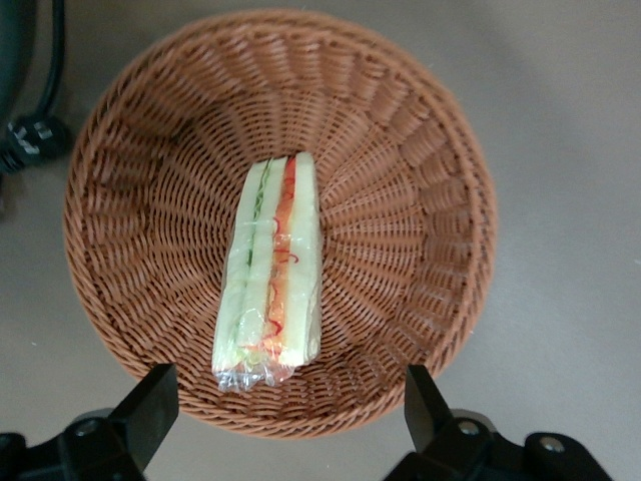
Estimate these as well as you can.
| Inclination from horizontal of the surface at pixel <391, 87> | 61 deg |
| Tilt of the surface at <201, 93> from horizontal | 53 deg |
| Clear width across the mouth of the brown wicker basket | 27.1cm |
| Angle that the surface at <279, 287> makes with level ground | 46 deg |
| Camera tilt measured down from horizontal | 80 deg |
